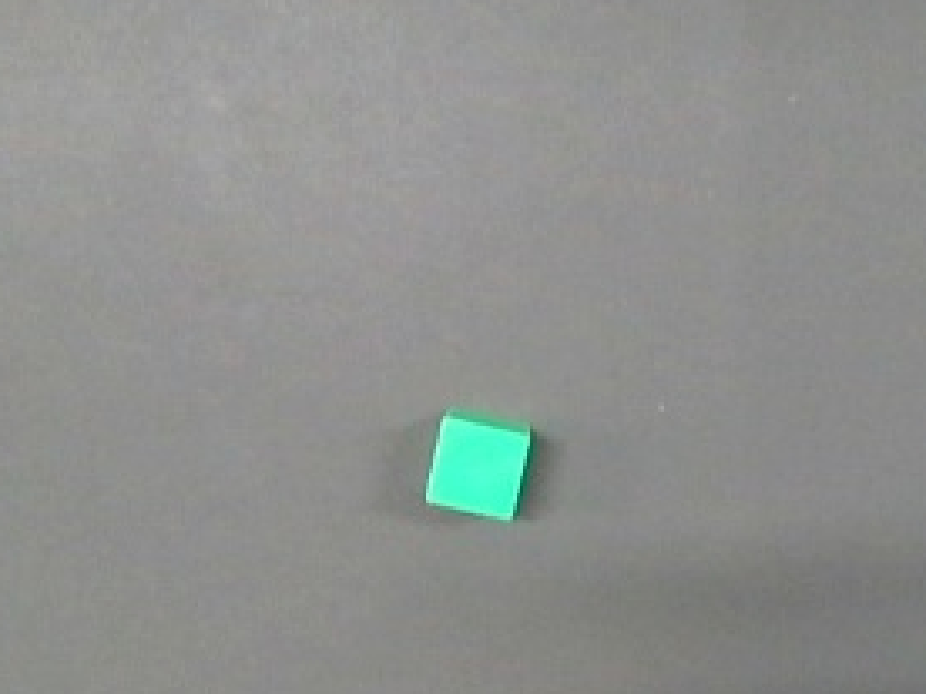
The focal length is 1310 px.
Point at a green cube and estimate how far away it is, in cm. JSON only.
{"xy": [474, 474], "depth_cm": 53.1}
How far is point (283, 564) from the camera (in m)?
0.563
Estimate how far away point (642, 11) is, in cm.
52.6
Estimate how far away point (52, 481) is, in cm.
55.3
